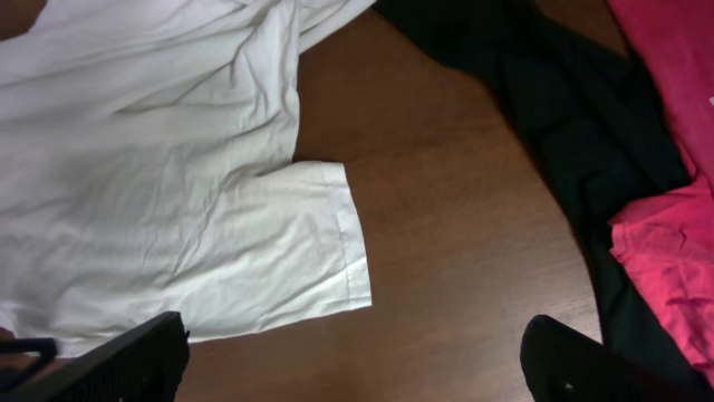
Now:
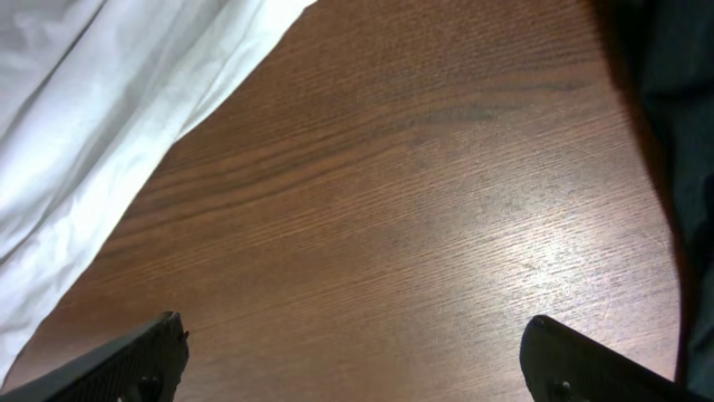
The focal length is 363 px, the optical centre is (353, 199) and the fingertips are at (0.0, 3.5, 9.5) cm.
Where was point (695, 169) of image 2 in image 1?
[564, 173]
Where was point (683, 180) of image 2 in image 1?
[560, 180]
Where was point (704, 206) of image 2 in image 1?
[578, 198]
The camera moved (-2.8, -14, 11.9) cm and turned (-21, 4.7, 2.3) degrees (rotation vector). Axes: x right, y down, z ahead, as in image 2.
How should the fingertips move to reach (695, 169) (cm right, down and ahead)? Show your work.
In image 1: (564, 173)
Lens distortion: small
Corrected for the turn = (564, 173) rotated by (21, -4.7, -2.3) degrees = (541, 25)
Parallax in x = 541 - 695 = -154 px
Pixels from centre = 541 - 353 = 188 px
Depth = (focal length * move right - pixels from centre * move ahead) / parallax = (363 * (-2.8) - 188 * 11.9) / (-154) = (-1016.4 - 2237.2) / (-154) = -3253.6 / (-154) = 21.1 cm
Right of the camera ~ 20.1 cm
Down from the camera ~ -1.8 cm
Offset = (right, down, depth) - fingertips = (20.1, -1.8, 21.1) - (0.0, 3.5, 9.5) = (20.1, -5.3, 11.6) cm
Between the fingers? no
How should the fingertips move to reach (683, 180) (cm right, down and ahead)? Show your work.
In image 1: (560, 180)
Lens distortion: small
Corrected for the turn = (560, 180) rotated by (21, -4.7, -2.3) degrees = (536, 33)
Parallax in x = 536 - 683 = -147 px
Pixels from centre = 536 - 353 = 183 px
Depth = (focal length * move right - pixels from centre * move ahead) / parallax = (363 * (-2.8) - 183 * 11.9) / (-147) = (-1016.4 - 2177.7) / (-147) = -3194.1 / (-147) = 21.7 cm
Right of the camera ~ 20.0 cm
Down from the camera ~ -1.2 cm
Offset = (right, down, depth) - fingertips = (20.0, -1.2, 21.7) - (0.0, 3.5, 9.5) = (20.0, -4.7, 12.2) cm
Between the fingers? no
